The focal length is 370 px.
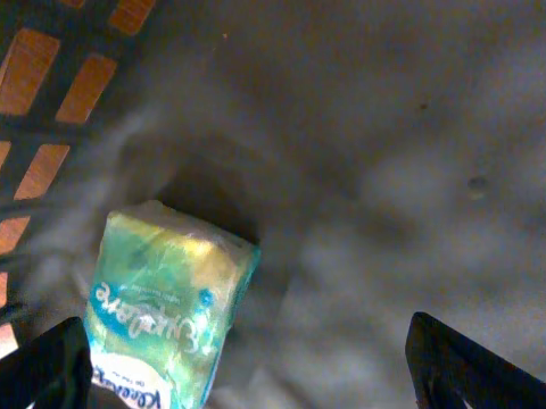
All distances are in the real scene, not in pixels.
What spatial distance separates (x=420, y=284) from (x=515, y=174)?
0.154 ft

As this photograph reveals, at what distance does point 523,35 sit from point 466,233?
0.062 m

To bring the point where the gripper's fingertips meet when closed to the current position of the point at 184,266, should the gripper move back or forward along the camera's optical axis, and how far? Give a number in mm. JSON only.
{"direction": "forward", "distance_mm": 32}

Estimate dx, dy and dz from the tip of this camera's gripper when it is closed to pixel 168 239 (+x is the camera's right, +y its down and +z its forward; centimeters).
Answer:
(-2.9, -2.2, 3.2)

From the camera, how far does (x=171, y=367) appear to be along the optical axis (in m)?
0.133

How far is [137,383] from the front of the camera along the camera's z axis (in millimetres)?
134

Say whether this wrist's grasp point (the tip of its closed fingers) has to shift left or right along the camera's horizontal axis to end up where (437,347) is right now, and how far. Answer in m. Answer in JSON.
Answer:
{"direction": "right", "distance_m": 0.043}

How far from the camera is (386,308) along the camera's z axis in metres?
0.138

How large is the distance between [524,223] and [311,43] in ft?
0.299

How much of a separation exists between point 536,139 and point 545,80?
17 mm

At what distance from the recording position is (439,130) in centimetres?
12.3

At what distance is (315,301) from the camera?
14.4cm

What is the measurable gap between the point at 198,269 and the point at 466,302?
0.307ft

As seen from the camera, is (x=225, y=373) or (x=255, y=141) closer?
(x=255, y=141)

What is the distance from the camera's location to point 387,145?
128 millimetres

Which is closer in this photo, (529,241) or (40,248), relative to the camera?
(529,241)

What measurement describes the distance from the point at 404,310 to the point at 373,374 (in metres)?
0.029

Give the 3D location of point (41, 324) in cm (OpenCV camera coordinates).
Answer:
(-10.9, 5.6, 16.5)

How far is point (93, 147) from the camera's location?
0.148m

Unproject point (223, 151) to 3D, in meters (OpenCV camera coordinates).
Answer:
(-0.019, -0.020, 0.141)

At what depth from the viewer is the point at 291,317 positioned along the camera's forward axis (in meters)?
0.148

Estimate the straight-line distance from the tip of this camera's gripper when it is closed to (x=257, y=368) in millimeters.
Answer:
71

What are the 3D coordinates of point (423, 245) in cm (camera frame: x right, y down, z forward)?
(5.2, 1.4, 13.1)

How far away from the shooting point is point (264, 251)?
145 millimetres
